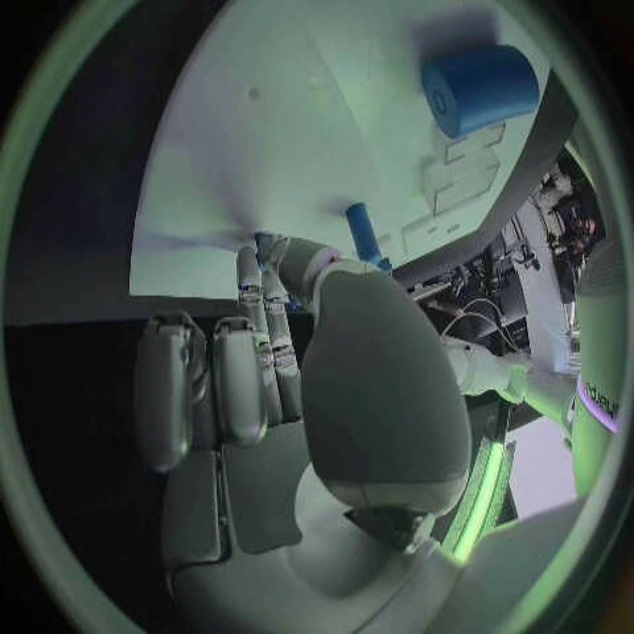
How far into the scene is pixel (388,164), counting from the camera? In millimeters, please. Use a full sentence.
Seen from the camera, pixel (388,164) lies at a depth of 100 millimeters.
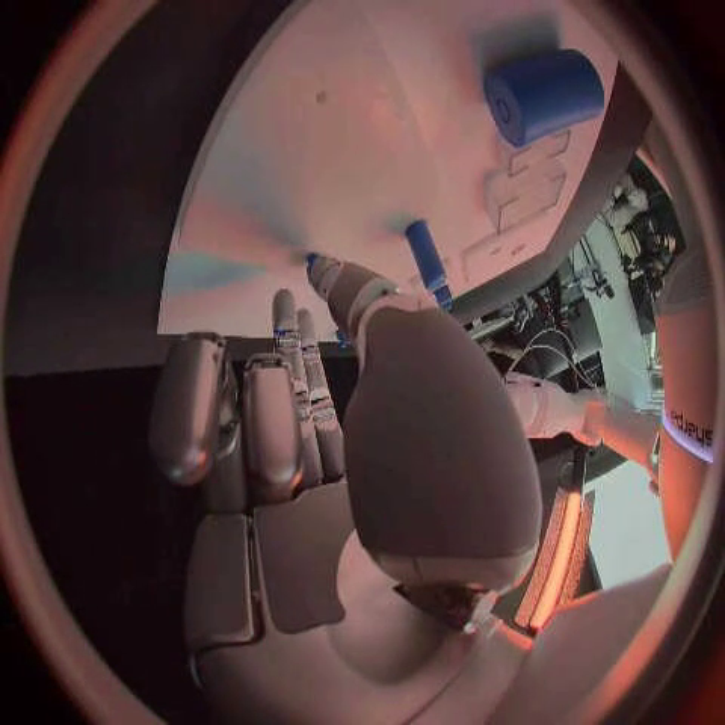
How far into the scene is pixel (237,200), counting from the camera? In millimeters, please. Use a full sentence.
Seen from the camera, pixel (237,200) lies at a depth of 77 millimeters.
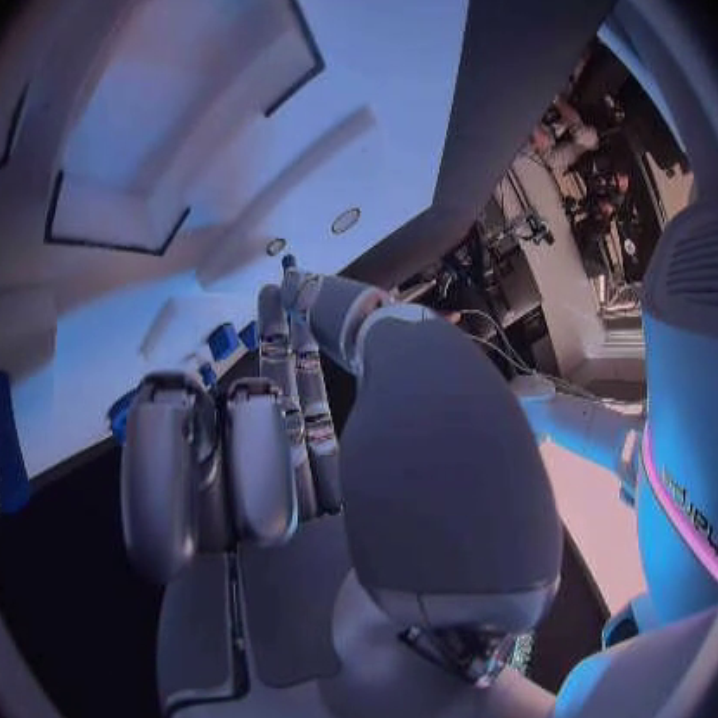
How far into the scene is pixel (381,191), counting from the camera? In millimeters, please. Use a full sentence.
Seen from the camera, pixel (381,191) lies at a depth of 147 millimeters.
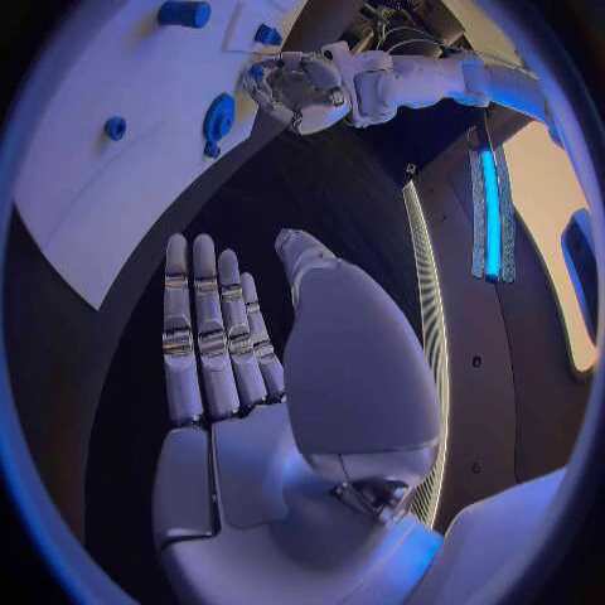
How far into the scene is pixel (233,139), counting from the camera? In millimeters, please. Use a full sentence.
Seen from the camera, pixel (233,139) lies at a depth of 260 millimeters.
